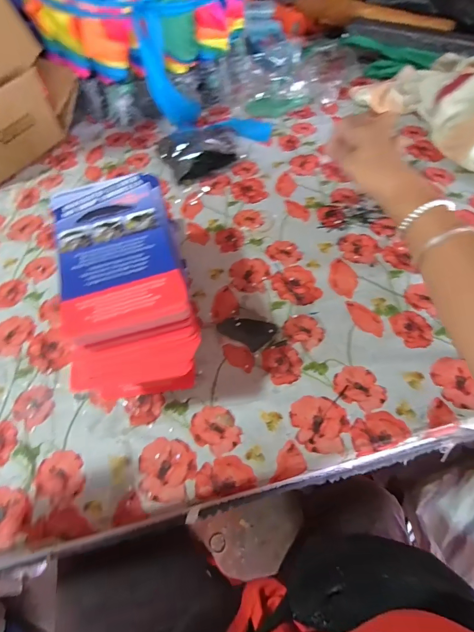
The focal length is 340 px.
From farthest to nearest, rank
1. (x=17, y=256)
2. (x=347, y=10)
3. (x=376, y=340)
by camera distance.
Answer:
(x=347, y=10), (x=17, y=256), (x=376, y=340)

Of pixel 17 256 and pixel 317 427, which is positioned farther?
pixel 17 256

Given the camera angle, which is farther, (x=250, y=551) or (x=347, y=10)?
(x=250, y=551)

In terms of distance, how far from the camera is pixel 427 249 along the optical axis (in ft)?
1.046

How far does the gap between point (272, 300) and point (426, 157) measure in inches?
13.04

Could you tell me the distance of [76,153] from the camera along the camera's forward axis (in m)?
0.532

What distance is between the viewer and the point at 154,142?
1.660 ft

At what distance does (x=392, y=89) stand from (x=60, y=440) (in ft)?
2.131

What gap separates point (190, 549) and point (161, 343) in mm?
338

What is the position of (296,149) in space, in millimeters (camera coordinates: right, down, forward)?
(88, -251, 516)

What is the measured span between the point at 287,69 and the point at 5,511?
66.3cm

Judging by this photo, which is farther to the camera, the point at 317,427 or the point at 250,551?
the point at 250,551

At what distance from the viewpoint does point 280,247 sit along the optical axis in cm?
40.7

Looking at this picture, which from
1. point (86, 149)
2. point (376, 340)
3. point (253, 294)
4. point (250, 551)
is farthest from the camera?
point (250, 551)

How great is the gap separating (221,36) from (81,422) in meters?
0.580

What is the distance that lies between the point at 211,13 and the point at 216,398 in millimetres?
541

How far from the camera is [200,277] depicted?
0.384 m

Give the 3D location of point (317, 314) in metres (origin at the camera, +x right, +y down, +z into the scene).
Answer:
(0.082, -0.001, 0.355)

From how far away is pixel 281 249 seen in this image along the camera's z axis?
405 millimetres

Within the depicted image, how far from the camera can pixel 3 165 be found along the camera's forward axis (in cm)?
48.3

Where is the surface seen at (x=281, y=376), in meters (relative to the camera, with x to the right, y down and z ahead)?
(0.040, 0.056, 0.317)

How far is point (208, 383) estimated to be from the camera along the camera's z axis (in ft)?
1.033

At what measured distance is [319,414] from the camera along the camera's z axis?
11.74 inches
